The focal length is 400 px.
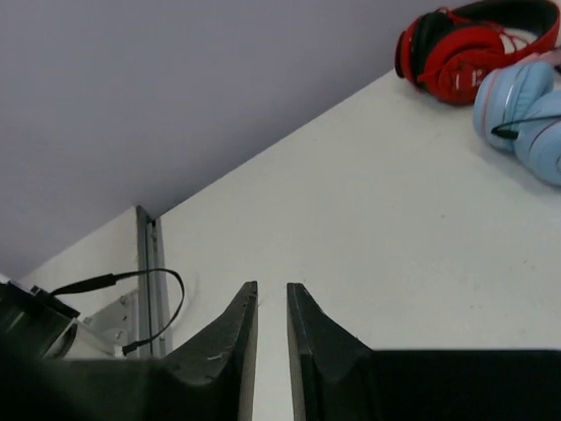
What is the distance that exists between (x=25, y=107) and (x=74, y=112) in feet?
0.20

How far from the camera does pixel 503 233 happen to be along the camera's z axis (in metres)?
0.35

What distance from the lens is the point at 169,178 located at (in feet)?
2.16

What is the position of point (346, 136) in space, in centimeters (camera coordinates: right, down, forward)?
(8.9, -9.9, 54.7)

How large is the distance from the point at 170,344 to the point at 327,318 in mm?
392

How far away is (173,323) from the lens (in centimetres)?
46.8

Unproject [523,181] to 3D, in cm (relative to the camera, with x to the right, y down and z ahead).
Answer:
(23.0, -2.7, 37.9)

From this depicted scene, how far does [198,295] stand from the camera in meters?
0.48

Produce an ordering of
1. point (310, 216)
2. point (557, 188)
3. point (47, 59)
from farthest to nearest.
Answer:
point (47, 59)
point (310, 216)
point (557, 188)

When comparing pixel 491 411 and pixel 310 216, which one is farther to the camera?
pixel 310 216

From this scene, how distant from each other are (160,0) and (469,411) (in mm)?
579

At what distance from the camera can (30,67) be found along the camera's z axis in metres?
0.51

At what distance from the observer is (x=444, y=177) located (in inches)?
16.75

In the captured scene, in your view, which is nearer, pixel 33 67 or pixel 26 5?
pixel 26 5

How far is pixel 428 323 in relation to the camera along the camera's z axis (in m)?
0.33

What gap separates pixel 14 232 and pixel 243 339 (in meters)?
0.70

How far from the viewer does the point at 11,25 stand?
0.48 meters

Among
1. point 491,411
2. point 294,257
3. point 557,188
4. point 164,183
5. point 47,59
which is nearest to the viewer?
point 491,411

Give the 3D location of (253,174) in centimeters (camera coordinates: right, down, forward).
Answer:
(-4.0, -5.3, 59.1)

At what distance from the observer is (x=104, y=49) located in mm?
523

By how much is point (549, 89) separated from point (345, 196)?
0.22 m

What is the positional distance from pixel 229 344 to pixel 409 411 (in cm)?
6.0

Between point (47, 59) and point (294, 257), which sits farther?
point (47, 59)
